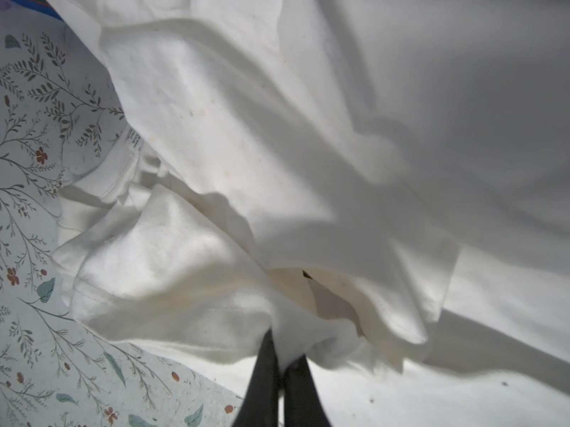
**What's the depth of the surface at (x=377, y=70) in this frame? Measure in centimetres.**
12.7 cm.

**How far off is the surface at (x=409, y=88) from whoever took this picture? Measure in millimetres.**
124 mm.

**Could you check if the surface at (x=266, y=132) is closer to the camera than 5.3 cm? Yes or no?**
No.

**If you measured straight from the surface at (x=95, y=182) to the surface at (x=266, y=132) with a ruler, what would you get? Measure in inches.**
6.4 in.

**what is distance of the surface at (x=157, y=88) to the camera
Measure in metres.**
0.121 m.

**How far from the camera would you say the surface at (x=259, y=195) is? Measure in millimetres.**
130 mm.

